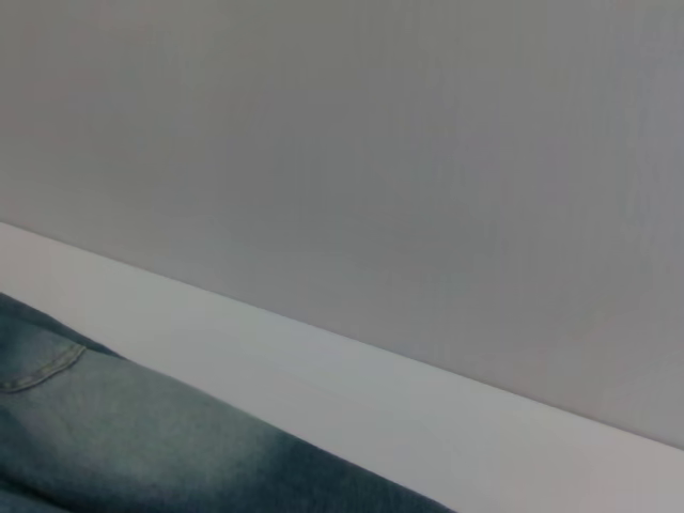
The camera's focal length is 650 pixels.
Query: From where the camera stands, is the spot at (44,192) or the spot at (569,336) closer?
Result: The spot at (569,336)
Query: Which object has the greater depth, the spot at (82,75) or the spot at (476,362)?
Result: The spot at (82,75)
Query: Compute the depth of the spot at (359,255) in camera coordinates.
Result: 0.361 meters
